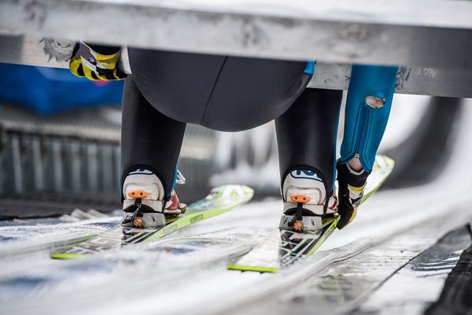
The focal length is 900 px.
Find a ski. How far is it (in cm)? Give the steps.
Pixel: (173, 224)
Opposite edges: (52, 257), (252, 191)
Apparent size = sqrt((252 - 52)^2 + (257 - 191)^2) = 211 px
Real size: about 53.3 cm
Distance = focal length * real size / apparent size = 900 * 53.3 / 211 = 227.3 cm
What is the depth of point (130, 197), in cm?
204.6
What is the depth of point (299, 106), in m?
2.093
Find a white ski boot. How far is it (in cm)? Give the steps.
Pixel: (148, 201)
Opposite edges: (123, 187), (175, 216)
Apparent size = sqrt((175 - 123)^2 + (216 - 187)^2) = 60 px
Real size: about 13.8 cm
Distance = focal length * real size / apparent size = 900 * 13.8 / 60 = 207.0 cm
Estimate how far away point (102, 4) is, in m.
1.417
